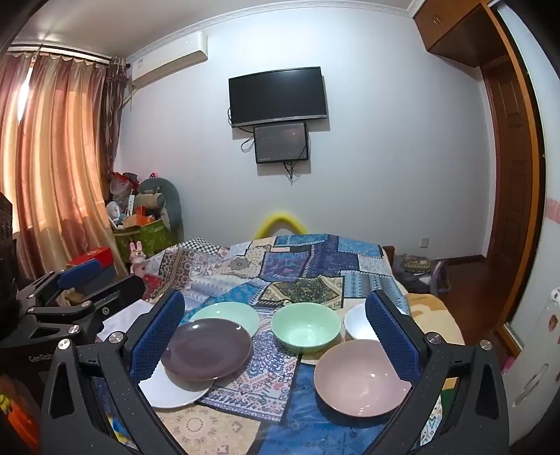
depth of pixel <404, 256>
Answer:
1.46 m
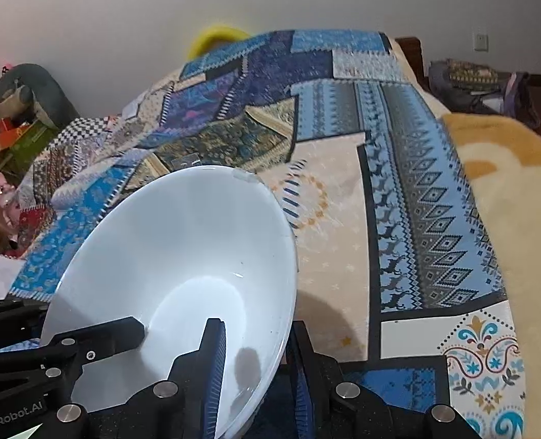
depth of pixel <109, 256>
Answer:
0.15 m
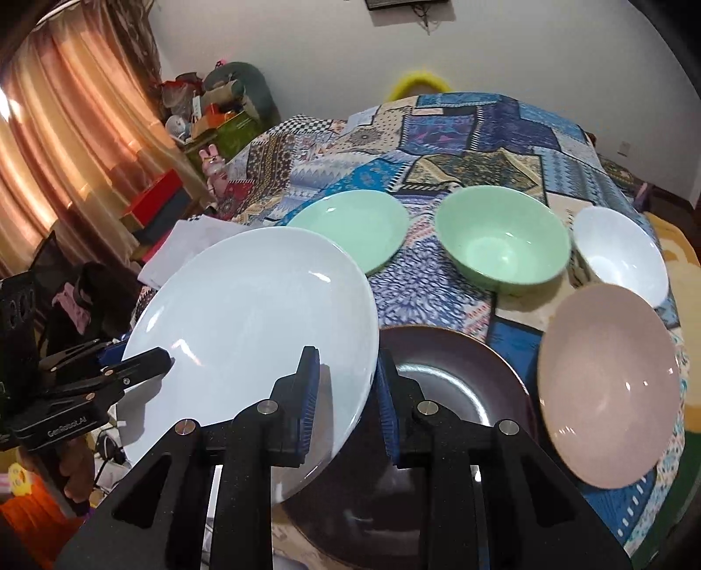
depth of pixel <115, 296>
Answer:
1.09 m
